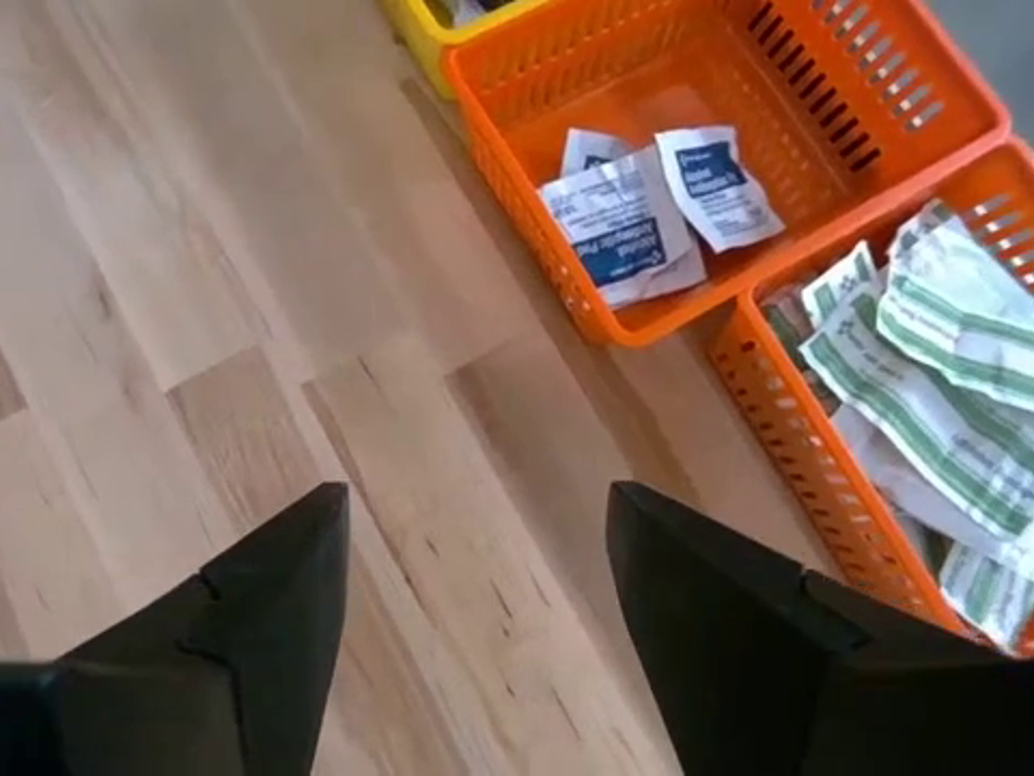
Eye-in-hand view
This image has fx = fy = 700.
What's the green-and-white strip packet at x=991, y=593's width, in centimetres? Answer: About 1.9cm.
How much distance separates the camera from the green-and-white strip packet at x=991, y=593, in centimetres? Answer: About 21.1cm.
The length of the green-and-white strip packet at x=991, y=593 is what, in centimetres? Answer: About 3.0cm.
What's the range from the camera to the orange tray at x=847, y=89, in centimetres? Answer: About 25.7cm.
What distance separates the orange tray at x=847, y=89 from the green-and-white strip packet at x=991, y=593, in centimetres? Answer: About 18.0cm.
